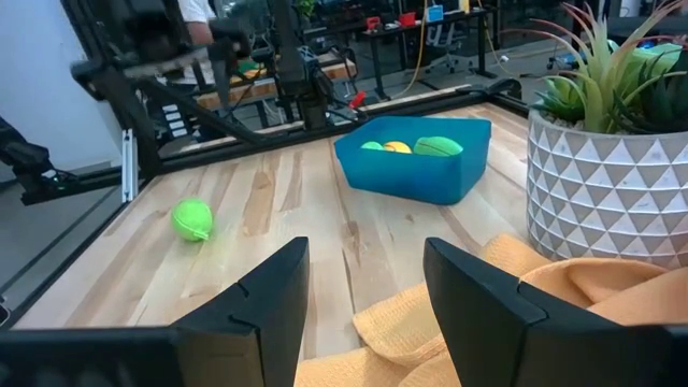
Comparing how far the blue container at <433, 178> and the yellow cloth at <627, 290> are from the camera, the farther is the blue container.
To fit around the lime toy at <191, 214>, the fingers should spread 49 mm.
Measured across, the blue container at <433, 178> comes to 196 mm.
